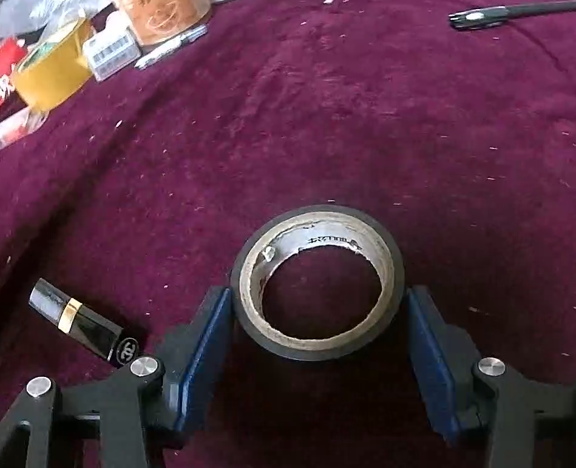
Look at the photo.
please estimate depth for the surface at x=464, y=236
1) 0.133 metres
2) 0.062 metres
1)
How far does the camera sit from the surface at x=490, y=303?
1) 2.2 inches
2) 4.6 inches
2)
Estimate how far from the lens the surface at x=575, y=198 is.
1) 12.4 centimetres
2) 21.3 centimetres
1)
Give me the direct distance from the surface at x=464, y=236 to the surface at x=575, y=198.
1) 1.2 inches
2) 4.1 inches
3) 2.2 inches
3)
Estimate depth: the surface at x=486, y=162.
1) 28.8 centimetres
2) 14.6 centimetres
2)
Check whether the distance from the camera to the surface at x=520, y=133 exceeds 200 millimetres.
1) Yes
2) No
2)
